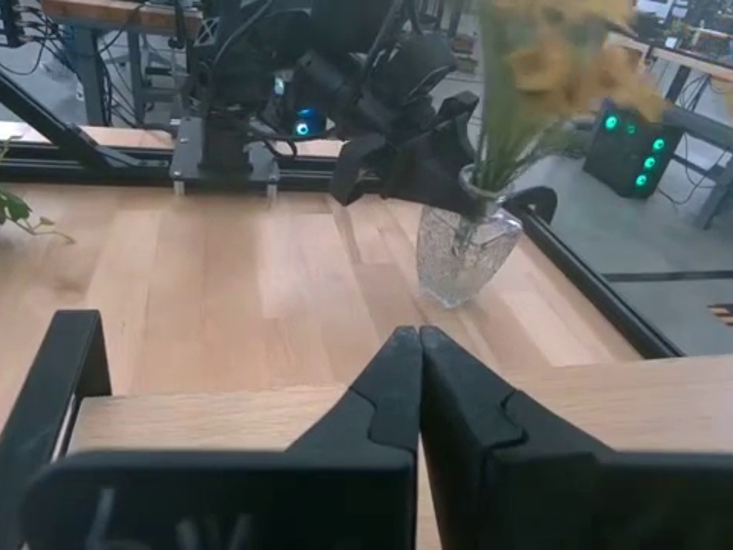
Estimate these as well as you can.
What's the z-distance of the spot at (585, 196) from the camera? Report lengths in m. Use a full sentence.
The camera depth at the spot at (585, 196) is 3.020 meters.

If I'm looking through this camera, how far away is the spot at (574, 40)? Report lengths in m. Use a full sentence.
The camera is separated from the spot at (574, 40) by 0.299 meters.

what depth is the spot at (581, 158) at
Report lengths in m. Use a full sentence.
From where the picture was taken, the spot at (581, 158) is about 3.603 meters away.

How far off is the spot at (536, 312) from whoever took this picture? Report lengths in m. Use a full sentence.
The depth of the spot at (536, 312) is 0.485 meters.

